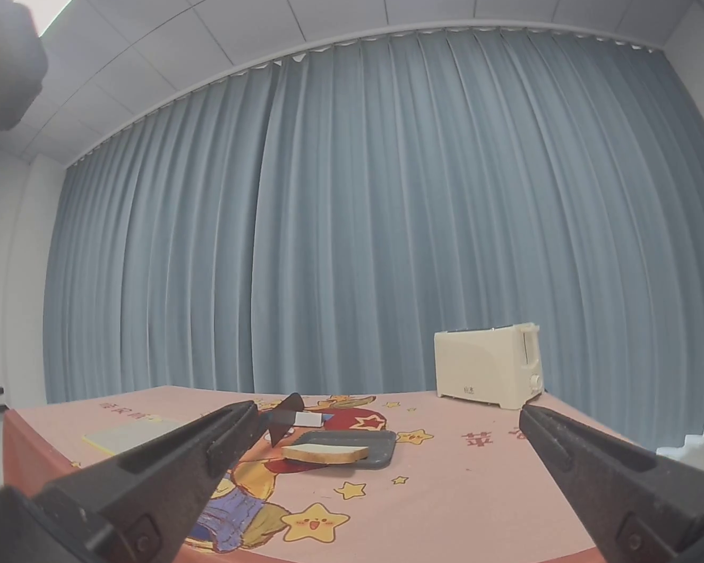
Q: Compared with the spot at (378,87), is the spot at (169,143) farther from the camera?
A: yes
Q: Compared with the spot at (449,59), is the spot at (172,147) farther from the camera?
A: yes
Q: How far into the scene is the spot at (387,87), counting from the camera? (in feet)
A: 4.7 ft
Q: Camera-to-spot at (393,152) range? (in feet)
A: 4.4 ft
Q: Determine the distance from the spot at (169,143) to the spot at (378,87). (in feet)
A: 5.5 ft
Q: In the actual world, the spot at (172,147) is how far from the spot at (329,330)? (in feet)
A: 6.0 ft
